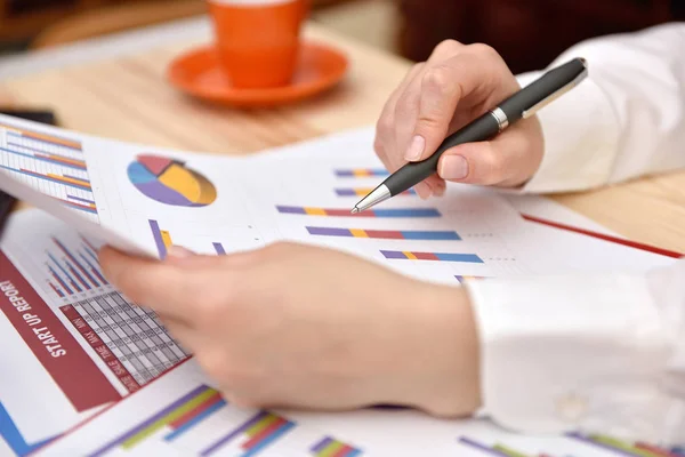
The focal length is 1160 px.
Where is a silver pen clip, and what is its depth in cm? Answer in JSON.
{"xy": [557, 93], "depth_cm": 57.6}
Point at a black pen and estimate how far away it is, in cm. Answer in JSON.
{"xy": [484, 128], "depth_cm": 57.1}
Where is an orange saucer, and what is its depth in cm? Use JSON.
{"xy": [220, 88], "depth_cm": 75.4}
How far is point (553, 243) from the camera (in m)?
0.566
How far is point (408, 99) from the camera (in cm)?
58.5
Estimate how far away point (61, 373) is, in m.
0.494
